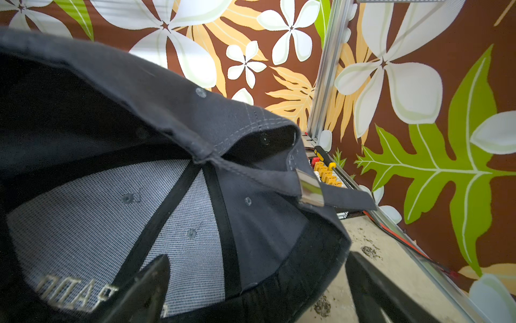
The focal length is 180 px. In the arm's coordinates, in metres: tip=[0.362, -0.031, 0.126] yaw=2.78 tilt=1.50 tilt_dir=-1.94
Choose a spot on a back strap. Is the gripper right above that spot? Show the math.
Back strap: at (268, 179)
Where the gripper would land: (254, 314)
Error right in the image ≈ 0.004 m
Error up in the image ≈ 0.019 m
Image right, in the arm's axes = (cos(yaw), sin(yaw)) = (cos(2.78), sin(2.78)) = (-0.935, 0.354)
Image up, in the arm's axes = (-sin(yaw), cos(yaw)) = (-0.354, -0.935)
Move = error right * image right + error up * image up = 0.004 * (-0.935, 0.354) + 0.019 * (-0.354, -0.935) = (-0.010, -0.016) m
New position = tip + move = (0.362, -0.031) + (-0.010, -0.016) = (0.352, -0.047) m
Length of the move = sqrt((-0.010)^2 + (-0.016)^2) = 0.019 m
Lined up (within 0.02 m)? 0.019 < 0.02, so yes
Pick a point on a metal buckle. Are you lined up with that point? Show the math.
Metal buckle: at (310, 190)
Where the gripper would land: (254, 314)
Error right in the image ≈ 0.029 m
Error up in the image ≈ 0.026 m
Image right, in the arm's axes = (cos(yaw), sin(yaw)) = (cos(2.78), sin(2.78)) = (-0.935, 0.354)
Image up, in the arm's axes = (-sin(yaw), cos(yaw)) = (-0.354, -0.935)
Move = error right * image right + error up * image up = 0.029 * (-0.935, 0.354) + 0.026 * (-0.354, -0.935) = (-0.036, -0.014) m
New position = tip + move = (0.362, -0.031) + (-0.036, -0.014) = (0.326, -0.045) m
Length of the move = sqrt((-0.036)^2 + (-0.014)^2) = 0.039 m
Lined up (within 0.02 m)? 0.039 >= 0.02, so no
